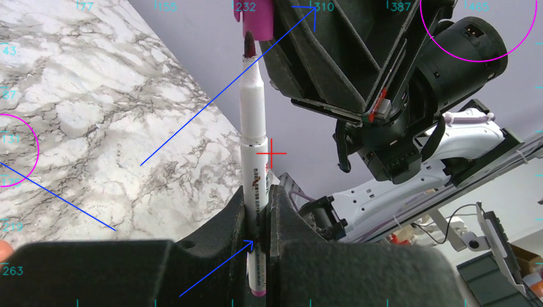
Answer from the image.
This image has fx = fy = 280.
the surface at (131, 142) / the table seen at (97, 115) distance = 2.3 inches.
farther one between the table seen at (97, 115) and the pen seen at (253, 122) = The table.
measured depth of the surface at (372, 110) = 5.7 inches.
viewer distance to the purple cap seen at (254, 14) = 3.6 inches.
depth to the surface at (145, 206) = 14.2 inches.
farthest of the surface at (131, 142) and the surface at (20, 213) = The surface at (131, 142).
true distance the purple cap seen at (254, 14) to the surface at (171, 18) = 29.0 inches.
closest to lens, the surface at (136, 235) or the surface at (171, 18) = The surface at (136, 235).
